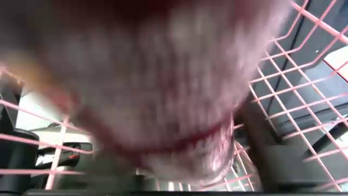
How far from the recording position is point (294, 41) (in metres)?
0.323
